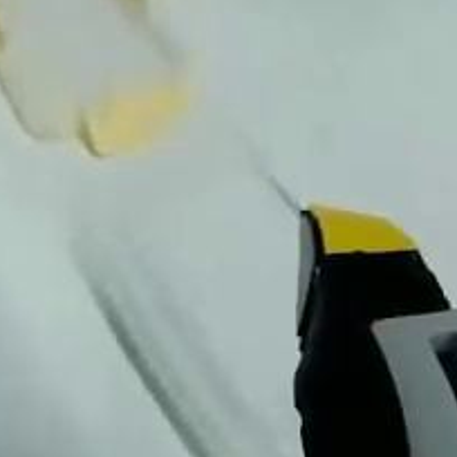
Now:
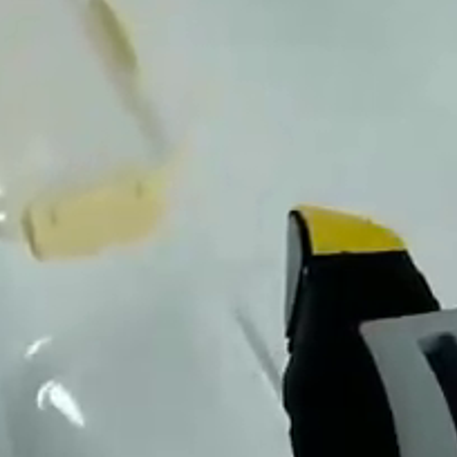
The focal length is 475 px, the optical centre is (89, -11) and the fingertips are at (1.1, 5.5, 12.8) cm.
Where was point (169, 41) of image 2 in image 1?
out of view
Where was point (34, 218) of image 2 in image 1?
[84, 129]
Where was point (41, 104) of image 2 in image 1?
[72, 40]
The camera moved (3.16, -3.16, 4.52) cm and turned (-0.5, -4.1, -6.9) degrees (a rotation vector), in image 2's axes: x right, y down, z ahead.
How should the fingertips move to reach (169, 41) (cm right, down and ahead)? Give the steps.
Same point in image 1: out of view, so can't triangulate
Estimated depth ~ 30.4 cm
Right of the camera = (x - centre x) * depth / focal length = (169 - 89) * 30.4 / 475 = 5.1 cm
Down from the camera = (y - centre y) * depth / focal length = (41 - (-11)) * 30.4 / 475 = 3.3 cm
Offset = (right, down, depth) - fingertips = (5.1, 3.3, 30.4) - (1.1, 5.5, 12.8) = (4.0, -2.2, 17.6) cm
Between the fingers? no
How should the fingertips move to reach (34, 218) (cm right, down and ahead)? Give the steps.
Same point in image 1: (84, 129)
Lens distortion: too large to triangulate
Estimated depth ~ 19.7 cm
Right of the camera ~ -2.5 cm
Down from the camera ~ 10.4 cm
Offset = (right, down, depth) - fingertips = (-2.5, 10.4, 19.7) - (1.1, 5.5, 12.8) = (-3.6, 4.9, 6.9) cm
Between the fingers? no
